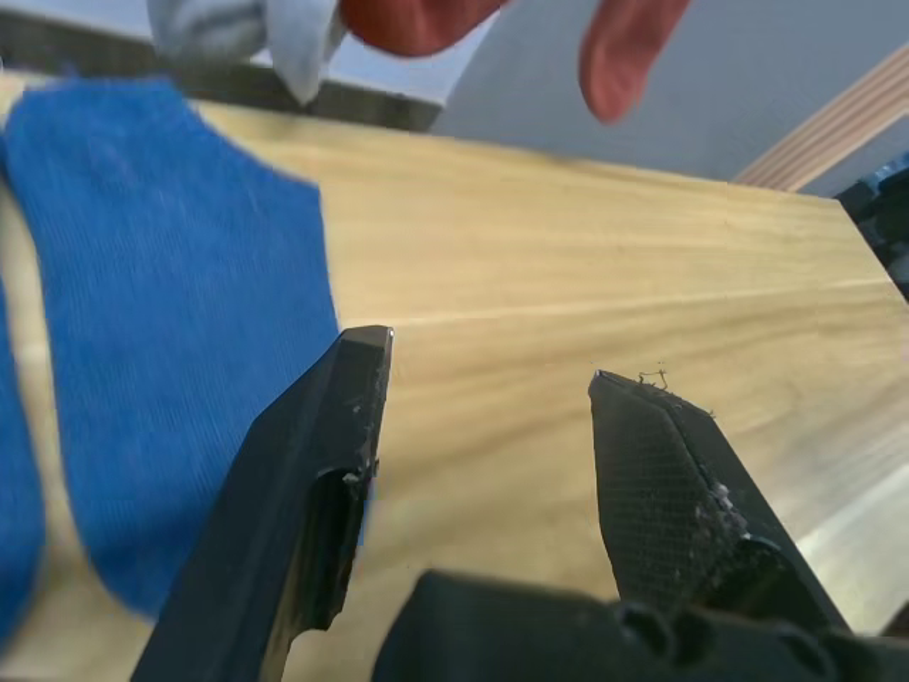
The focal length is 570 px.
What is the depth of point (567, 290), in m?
0.305
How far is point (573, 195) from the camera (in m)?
0.355
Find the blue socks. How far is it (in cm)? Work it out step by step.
Position in the image: (158, 326)
Edges: (53, 359), (332, 307)
Apparent span = √((332 − 53)² + (359 − 307)²) = 284 px
Real span ≈ 8.7 cm
Depth = focal length × real span ÷ apparent span = 570 × 8.7 ÷ 284 = 17.5 cm
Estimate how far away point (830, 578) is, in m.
0.277
